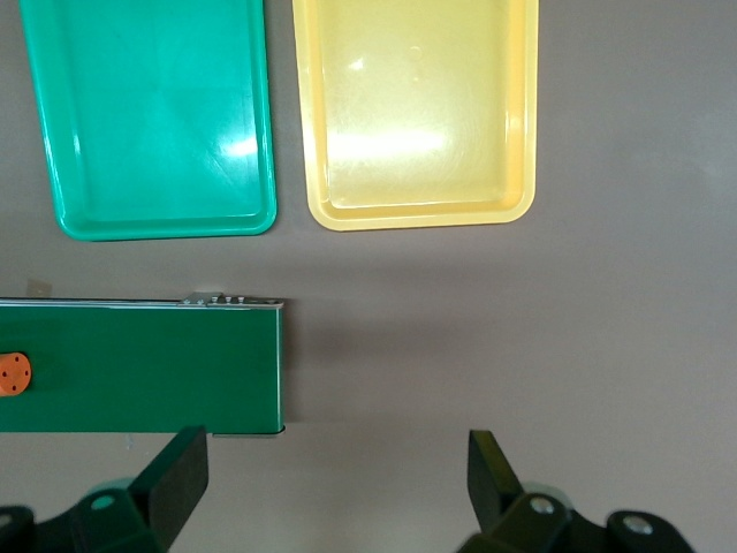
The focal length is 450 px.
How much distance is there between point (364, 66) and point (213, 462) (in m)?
0.538

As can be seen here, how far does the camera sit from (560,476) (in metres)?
0.616

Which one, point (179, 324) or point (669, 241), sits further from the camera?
point (669, 241)

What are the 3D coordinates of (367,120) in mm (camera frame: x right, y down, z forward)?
(-4, -185, 521)

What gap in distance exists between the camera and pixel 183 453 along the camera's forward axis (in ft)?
0.430

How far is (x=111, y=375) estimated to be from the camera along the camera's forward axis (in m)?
0.495

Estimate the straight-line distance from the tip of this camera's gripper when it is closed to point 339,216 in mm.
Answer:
386

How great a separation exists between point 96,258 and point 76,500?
33.5 cm

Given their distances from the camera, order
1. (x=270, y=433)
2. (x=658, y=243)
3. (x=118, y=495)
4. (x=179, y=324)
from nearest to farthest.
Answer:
(x=118, y=495) < (x=179, y=324) < (x=270, y=433) < (x=658, y=243)

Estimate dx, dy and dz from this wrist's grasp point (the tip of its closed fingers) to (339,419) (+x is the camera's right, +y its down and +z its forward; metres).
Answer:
(-0.032, 0.127, 0.425)

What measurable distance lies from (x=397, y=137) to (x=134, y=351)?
387 mm

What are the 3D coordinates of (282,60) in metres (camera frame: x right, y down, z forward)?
(-0.101, -0.248, 0.505)

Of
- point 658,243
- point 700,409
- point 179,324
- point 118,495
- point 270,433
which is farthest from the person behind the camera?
point 700,409

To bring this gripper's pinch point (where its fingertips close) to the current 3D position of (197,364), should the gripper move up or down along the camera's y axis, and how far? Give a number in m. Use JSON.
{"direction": "down", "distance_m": 0.037}

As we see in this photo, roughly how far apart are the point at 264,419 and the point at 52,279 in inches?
12.37

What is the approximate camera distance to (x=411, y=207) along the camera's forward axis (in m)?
0.539

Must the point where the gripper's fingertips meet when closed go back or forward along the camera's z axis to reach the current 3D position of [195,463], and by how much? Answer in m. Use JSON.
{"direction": "back", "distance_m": 0.023}

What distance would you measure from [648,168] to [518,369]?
0.972ft

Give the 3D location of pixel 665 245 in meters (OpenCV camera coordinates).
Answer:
(0.372, -0.041, 0.560)

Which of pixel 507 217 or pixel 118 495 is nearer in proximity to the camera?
pixel 118 495

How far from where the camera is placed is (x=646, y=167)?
0.541 m

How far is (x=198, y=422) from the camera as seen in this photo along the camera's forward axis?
0.510 m

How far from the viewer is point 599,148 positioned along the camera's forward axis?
1.754ft

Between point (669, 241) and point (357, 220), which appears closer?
point (357, 220)

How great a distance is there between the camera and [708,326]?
58.3cm

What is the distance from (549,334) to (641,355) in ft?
0.431

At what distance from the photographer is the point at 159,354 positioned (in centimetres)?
49.4
